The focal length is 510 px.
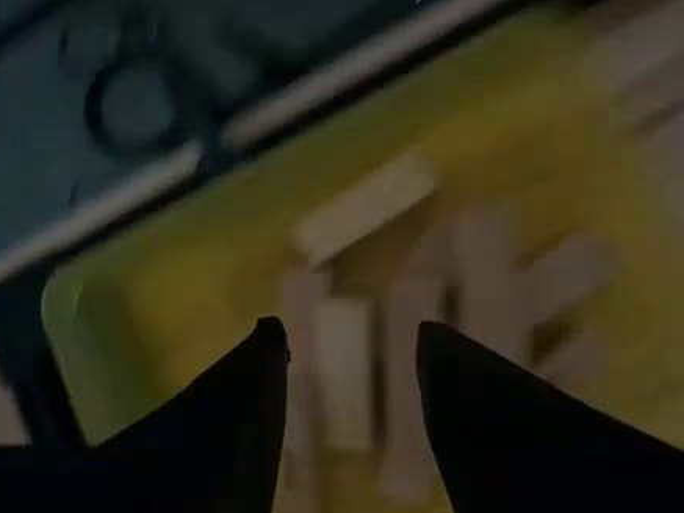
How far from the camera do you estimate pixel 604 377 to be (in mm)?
241

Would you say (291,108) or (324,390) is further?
(291,108)

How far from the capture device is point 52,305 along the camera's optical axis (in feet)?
0.782

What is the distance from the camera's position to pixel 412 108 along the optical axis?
9.16 inches

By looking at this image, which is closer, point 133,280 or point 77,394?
point 77,394

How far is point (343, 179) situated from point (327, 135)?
1.65 inches

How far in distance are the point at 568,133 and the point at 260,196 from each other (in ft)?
0.508

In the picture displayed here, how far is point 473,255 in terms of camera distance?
229mm

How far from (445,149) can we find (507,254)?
2.72 inches

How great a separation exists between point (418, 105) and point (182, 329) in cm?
17.2

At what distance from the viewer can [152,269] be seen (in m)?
0.274

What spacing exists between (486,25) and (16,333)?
300 millimetres

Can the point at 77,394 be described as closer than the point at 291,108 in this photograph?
Yes

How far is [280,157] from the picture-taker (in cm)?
21.8

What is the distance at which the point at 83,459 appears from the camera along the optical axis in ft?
0.112

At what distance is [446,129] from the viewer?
260mm

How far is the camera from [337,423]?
0.240m

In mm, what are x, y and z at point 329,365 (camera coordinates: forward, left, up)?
(240, 6, -52)

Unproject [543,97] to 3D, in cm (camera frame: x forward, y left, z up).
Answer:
(25.7, -10.0, 7.9)

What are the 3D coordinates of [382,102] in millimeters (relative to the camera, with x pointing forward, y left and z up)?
(218, -17, 66)

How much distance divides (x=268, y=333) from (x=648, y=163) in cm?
23.0
